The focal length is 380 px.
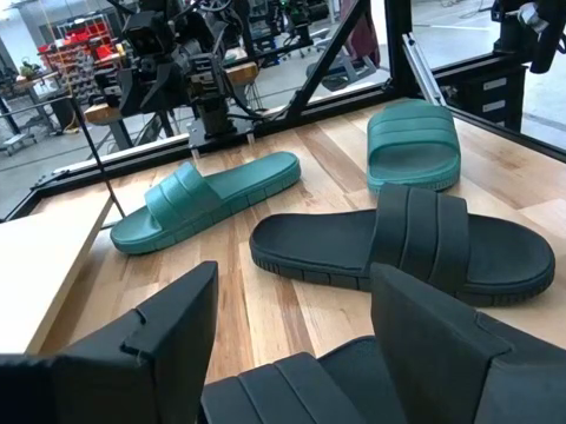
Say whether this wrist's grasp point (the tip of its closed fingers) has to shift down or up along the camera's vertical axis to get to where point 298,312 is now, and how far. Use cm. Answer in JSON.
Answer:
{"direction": "down", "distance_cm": 6.3}

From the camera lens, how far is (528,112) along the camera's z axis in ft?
8.22

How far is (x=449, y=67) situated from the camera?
2.517 ft

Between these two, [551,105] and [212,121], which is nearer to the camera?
[212,121]

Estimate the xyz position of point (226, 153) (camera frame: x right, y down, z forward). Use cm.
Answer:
(-10.2, -10.5, 68.6)

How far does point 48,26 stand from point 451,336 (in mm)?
5352

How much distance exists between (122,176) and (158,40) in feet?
0.99

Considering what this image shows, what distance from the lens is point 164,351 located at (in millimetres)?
62

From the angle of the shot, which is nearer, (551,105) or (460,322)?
(460,322)

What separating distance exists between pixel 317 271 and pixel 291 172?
20.1cm

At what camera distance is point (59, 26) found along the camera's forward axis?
13.820 feet

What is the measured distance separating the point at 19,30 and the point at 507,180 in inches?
207.36

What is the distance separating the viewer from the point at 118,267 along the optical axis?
43.2 centimetres

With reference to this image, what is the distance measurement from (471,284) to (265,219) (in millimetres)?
201

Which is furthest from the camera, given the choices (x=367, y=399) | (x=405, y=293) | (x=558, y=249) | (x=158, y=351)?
(x=558, y=249)

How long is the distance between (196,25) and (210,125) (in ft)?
0.64

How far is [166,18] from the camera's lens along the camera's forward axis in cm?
51.4

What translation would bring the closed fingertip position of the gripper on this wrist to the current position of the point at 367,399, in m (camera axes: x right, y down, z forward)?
(0.040, 0.081, 0.094)

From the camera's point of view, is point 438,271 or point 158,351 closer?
point 158,351

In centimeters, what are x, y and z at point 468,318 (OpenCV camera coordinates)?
(3.5, 2.0, 7.3)

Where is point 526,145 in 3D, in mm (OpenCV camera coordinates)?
(295, -81, 474)

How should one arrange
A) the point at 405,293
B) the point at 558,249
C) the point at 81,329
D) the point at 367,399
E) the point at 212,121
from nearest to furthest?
the point at 405,293
the point at 367,399
the point at 558,249
the point at 81,329
the point at 212,121

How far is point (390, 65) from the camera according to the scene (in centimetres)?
72.7

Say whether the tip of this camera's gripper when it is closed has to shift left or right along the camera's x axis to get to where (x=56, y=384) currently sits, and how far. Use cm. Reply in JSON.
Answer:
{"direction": "left", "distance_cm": 2.6}

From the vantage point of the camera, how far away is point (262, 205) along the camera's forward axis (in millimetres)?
485

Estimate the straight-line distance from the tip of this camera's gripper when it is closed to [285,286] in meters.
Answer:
0.24

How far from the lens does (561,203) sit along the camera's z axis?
1.195 feet
